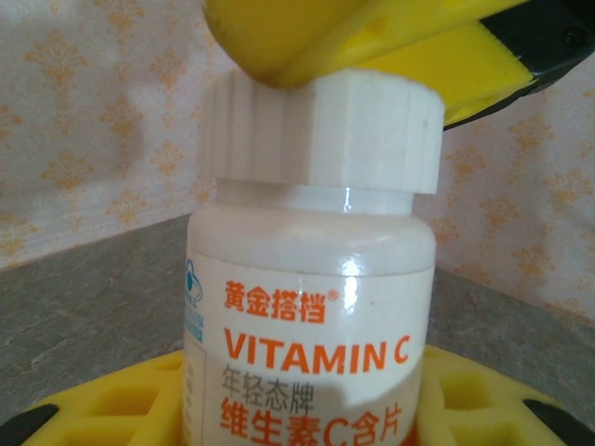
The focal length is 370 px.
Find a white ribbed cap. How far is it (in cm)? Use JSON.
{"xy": [325, 130], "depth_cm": 4.7}
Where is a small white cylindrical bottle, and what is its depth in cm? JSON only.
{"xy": [311, 308], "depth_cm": 4.8}
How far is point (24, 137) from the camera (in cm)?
38.2
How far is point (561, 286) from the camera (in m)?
0.554
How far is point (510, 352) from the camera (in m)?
0.409
